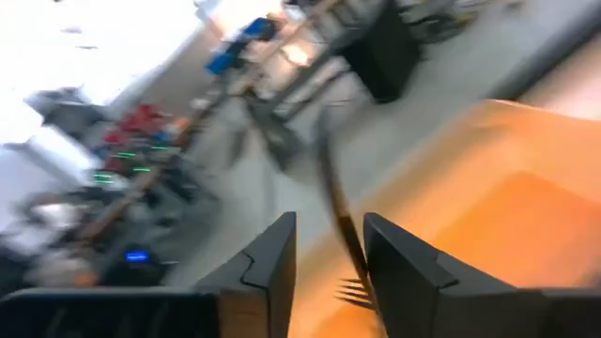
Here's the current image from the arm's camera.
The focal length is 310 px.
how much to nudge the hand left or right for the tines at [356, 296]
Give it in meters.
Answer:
right: 0.035 m
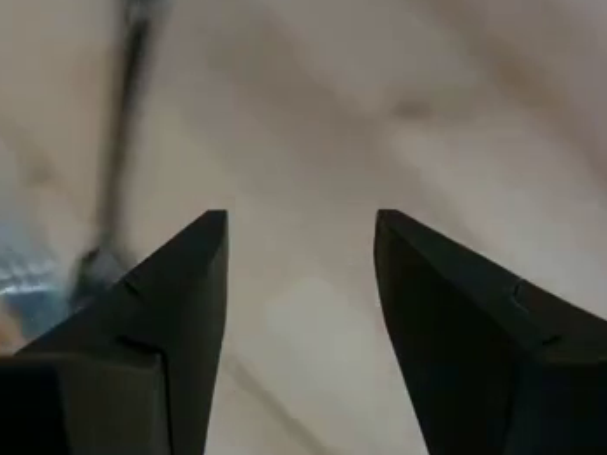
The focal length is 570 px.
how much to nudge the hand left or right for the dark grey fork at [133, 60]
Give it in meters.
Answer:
left: 0.050 m
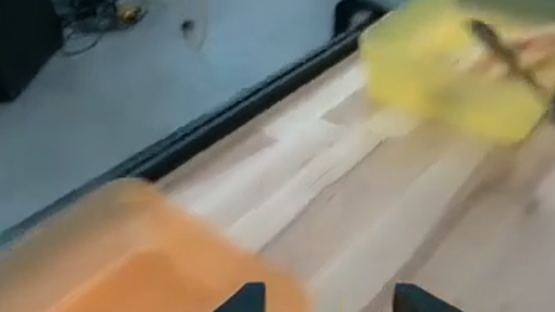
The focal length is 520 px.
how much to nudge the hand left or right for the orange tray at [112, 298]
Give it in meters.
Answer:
left: 0.140 m
